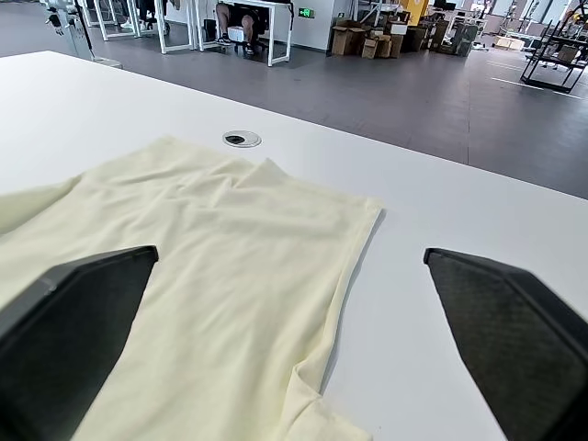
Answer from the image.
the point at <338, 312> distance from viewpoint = 21.3cm
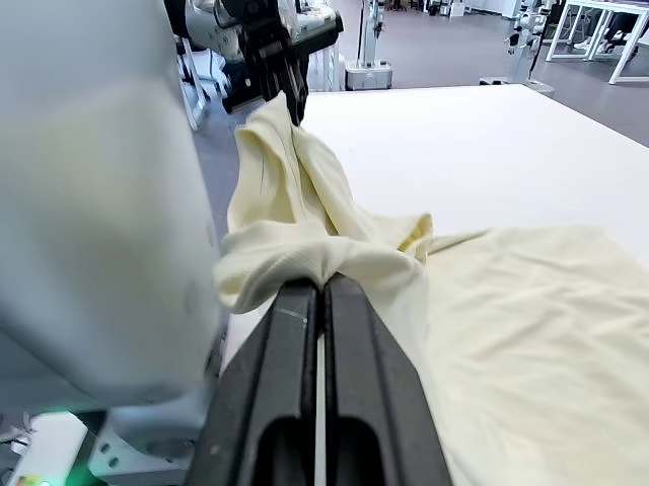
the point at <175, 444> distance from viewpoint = 29.6cm
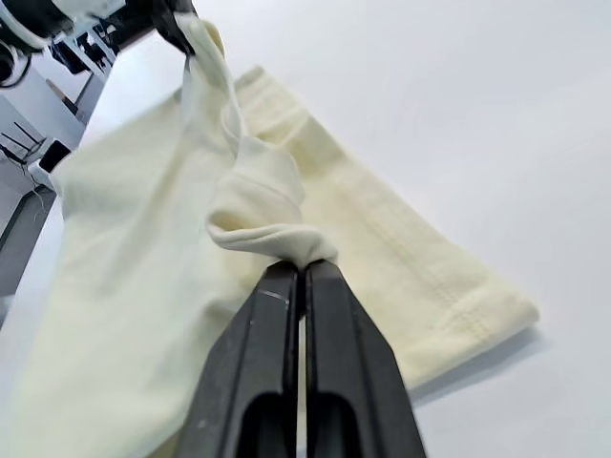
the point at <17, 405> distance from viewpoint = 15.4cm
